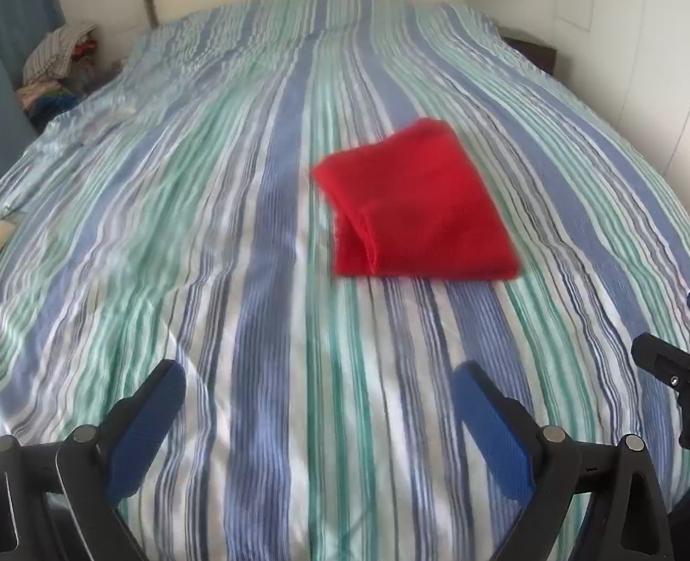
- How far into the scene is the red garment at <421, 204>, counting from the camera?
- 328 mm
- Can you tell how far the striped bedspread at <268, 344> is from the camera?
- 279 mm
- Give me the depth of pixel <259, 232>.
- 361 mm
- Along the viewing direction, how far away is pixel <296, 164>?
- 436 mm
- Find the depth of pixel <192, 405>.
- 242 mm
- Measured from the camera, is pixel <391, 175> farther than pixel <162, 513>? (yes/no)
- yes
